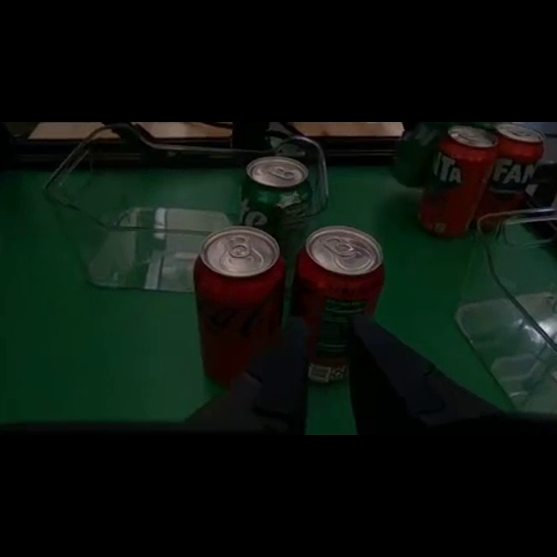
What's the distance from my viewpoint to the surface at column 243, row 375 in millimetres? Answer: About 73 millimetres.
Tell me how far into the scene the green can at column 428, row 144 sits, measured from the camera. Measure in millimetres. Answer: About 488 millimetres.
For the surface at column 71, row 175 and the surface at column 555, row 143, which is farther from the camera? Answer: The surface at column 555, row 143.
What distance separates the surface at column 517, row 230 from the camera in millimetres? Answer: About 543 millimetres.
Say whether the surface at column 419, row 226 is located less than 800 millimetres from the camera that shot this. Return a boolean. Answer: True
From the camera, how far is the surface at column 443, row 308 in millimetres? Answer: About 429 millimetres.
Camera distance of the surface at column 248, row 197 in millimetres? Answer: About 355 millimetres.
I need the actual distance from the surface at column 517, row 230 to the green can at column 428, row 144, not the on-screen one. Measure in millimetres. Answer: About 175 millimetres.
